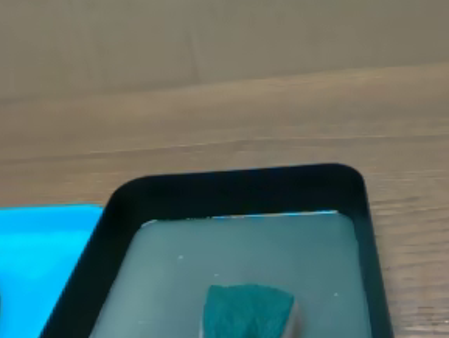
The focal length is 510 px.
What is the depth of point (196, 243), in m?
0.38
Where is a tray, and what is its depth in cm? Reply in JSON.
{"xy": [30, 239], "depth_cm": 41.2}
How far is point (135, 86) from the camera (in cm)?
67.0
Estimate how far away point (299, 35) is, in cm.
61.3
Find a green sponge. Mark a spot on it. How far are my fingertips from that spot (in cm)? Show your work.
Where the fingertips would meet: at (233, 281), depth ≈ 9.5 cm
Green sponge: at (250, 310), depth ≈ 27.9 cm
Ahead = object depth - fingertip depth = 27.9 - 9.5 = 18.4 cm
Right of the fingertips ≈ 0.9 cm
Down from the fingertips ≈ 8.4 cm
Straight-line distance = √(ahead² + right² + down²) = √(18.4² + 0.9² + 8.4²) = 20.2 cm
